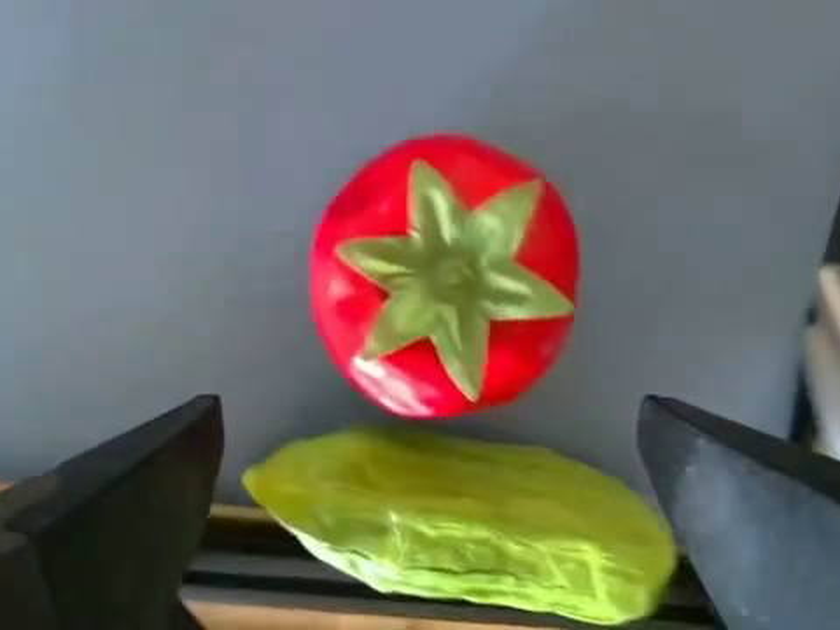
### Need depth of the cucumber at x=457, y=520 from the camera. Answer in centimetres.
About 14.8 centimeters.

### Work out how much the end effector should move sideways and vertically to point at the cucumber at x=457, y=520. Answer in centimetres.
It needs 0.9 centimeters to the right and 4.4 centimeters down.

### In the picture from the camera on the wrist, what's the up/down difference between the tomato at x=443, y=277 and the gripper's direction line, in centimetres?
That's 2.4 centimeters up, gripper frame.

